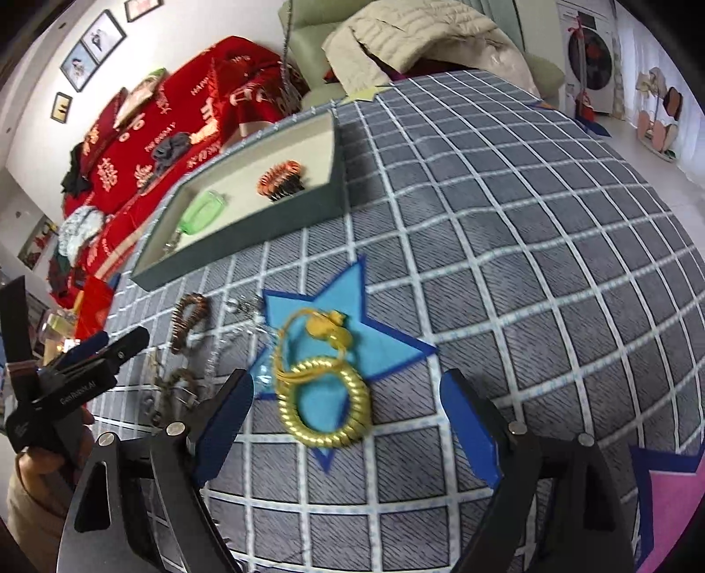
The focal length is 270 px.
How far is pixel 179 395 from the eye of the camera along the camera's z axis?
7.39 inches

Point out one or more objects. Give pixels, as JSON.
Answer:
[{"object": "yellow coil tie", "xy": [324, 388]}]

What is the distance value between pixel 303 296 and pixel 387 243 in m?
0.071

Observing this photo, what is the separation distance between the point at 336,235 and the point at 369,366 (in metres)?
0.111

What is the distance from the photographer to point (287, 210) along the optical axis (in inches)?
8.35

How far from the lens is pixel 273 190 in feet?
0.874

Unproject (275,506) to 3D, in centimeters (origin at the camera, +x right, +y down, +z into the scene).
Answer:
(-4.0, 11.9, 12.1)

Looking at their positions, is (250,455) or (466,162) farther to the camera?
(466,162)

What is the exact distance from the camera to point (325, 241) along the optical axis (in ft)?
0.701

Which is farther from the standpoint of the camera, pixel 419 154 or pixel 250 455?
pixel 419 154

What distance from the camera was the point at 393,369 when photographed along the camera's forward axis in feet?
0.469

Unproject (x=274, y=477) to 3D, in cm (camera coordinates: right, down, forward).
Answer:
(-4.2, 10.4, 13.1)

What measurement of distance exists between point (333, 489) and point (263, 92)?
111.6 centimetres

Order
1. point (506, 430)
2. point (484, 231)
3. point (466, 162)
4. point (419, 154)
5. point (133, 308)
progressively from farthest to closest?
point (133, 308) > point (419, 154) > point (466, 162) > point (484, 231) > point (506, 430)

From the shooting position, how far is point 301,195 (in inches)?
7.89

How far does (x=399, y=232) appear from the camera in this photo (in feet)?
0.626

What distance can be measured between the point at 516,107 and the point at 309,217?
0.324 m

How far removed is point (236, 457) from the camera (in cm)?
14.5
